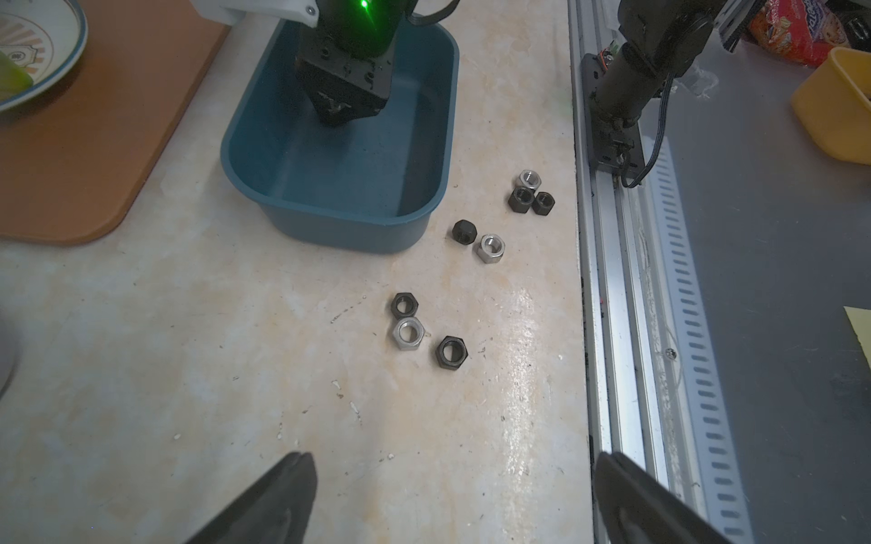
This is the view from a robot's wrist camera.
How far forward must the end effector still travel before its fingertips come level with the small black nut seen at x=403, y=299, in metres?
Roughly 0.164 metres
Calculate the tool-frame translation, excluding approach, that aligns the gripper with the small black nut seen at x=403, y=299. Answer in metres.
Left 0.035 metres / down 0.037 metres
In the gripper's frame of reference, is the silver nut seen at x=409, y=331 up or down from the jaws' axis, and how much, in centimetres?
Down 5.7 centimetres
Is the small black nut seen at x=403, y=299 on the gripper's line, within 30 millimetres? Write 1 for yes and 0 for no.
0
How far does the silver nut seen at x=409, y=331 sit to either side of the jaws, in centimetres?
Left 3.0 centimetres
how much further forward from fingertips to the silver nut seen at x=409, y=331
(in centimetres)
Roughly 14.9 centimetres
